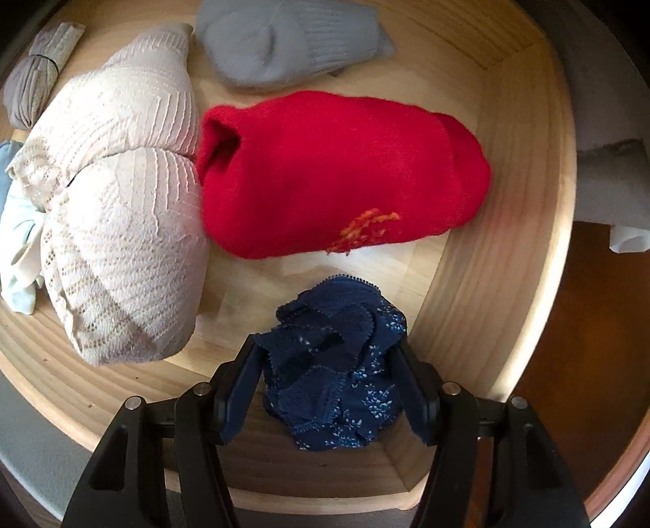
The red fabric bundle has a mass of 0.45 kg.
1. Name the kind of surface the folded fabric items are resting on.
Light-coloured wood
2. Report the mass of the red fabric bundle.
The red fabric bundle has a mass of 0.45 kg.
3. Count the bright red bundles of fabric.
One
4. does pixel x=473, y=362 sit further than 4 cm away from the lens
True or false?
true
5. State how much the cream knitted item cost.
Can't tell from the photo
